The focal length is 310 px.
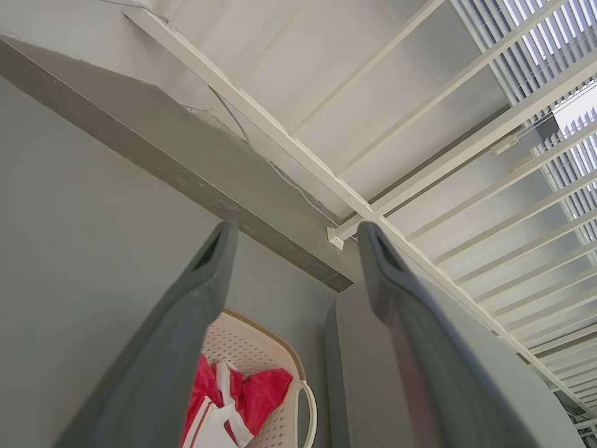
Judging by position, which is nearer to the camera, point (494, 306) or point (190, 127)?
point (190, 127)

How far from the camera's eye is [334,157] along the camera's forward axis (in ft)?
3.796

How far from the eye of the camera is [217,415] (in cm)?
47.2

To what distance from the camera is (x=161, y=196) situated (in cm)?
71.7

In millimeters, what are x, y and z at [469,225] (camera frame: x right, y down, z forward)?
(667, 6, 1205)

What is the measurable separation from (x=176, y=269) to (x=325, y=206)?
27.96 inches

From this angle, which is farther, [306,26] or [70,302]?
[306,26]

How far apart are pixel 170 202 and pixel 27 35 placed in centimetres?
43.5

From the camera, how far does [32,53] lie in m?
0.558

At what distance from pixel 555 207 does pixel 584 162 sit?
0.191m

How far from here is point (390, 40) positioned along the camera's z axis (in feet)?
2.238

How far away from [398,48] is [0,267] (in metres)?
1.072

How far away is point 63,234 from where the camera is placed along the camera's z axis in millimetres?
504

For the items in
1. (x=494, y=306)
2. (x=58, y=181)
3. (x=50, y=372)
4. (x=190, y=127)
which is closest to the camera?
(x=50, y=372)

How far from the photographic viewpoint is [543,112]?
90.9 centimetres

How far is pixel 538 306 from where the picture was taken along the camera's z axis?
146.1cm

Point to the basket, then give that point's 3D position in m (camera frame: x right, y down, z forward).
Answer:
(256, 348), at (-0.077, 0.229, 0.563)

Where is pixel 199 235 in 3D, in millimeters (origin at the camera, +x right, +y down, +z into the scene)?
(-241, 28, 737)
